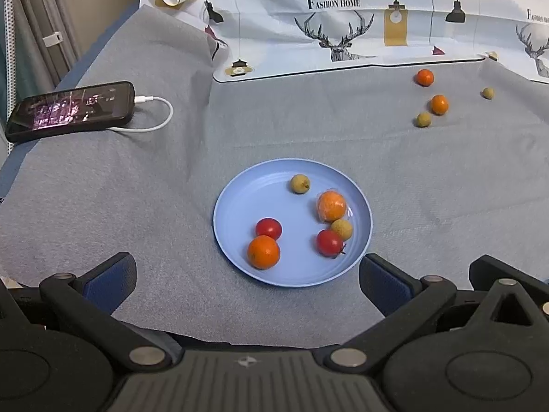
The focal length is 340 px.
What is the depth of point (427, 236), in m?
0.413
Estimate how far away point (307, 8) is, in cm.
71.2
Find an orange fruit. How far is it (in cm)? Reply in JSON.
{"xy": [263, 251], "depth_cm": 37.9}
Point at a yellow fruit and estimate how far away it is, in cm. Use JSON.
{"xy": [340, 226], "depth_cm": 41.1}
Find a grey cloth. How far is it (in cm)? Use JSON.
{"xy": [486, 180], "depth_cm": 46.7}
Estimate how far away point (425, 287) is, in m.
0.093
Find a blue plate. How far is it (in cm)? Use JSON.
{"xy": [258, 192], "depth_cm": 47.3}
